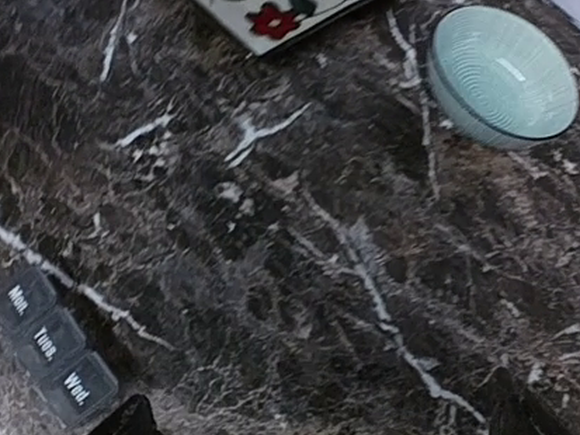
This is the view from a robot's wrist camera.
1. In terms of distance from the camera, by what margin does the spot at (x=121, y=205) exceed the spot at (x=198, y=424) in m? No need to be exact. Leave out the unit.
0.04
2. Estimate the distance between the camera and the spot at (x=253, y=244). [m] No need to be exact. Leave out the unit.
0.28
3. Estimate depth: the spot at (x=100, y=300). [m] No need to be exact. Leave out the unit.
0.26
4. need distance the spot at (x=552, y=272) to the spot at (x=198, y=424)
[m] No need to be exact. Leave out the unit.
0.24
